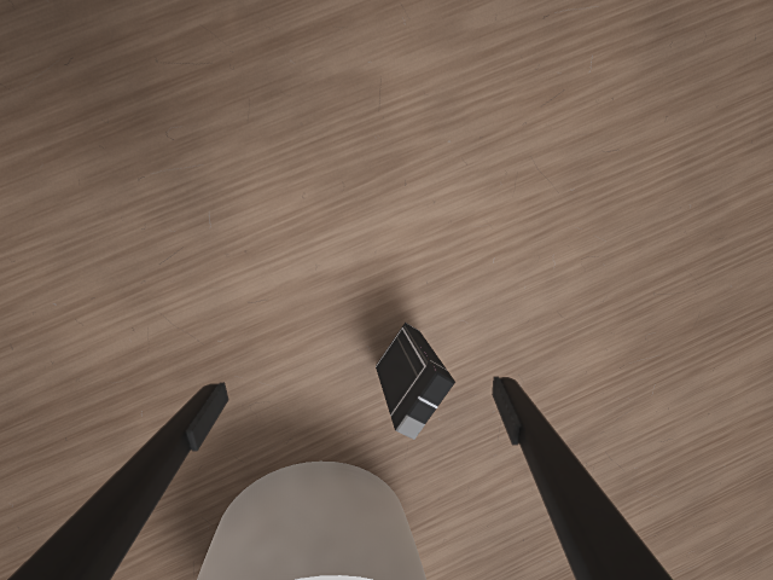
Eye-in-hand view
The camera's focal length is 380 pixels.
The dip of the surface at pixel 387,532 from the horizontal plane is 88 deg.
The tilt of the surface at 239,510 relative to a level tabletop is 86 deg.
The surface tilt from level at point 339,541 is 89 deg.
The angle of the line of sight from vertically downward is 17 deg.
